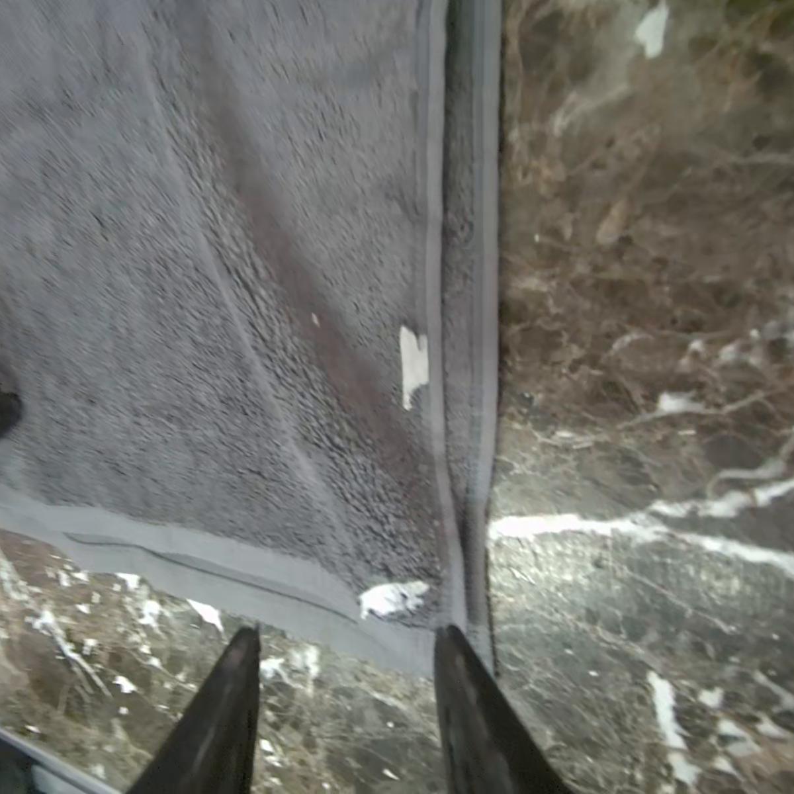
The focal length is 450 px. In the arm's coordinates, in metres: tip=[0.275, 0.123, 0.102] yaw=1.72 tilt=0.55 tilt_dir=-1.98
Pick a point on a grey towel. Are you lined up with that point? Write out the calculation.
Grey towel: at (165, 172)
Spot straight below the gripper: (447, 494)
Gap right in the image ≈ -0.114 m
Gap up in the image ≈ 0.117 m
Image right, in the arm's axes = (cos(yaw), sin(yaw)) = (cos(1.72), sin(1.72)) = (-0.149, 0.989)
Image up, in the arm's axes = (-sin(yaw), cos(yaw)) = (-0.989, -0.149)
Move = gap right × image right + gap up × image up = -0.114 × (-0.149, 0.989) + 0.117 × (-0.989, -0.149) = (-0.099, -0.130) m
New position = tip + move = (0.275, 0.123) + (-0.099, -0.130) = (0.176, -0.007) m
Length of the move = √((-0.099)² + (-0.130)²) = 0.163 m
Lined up (within 0.02 m)? 0.163 ≥ 0.02, so no
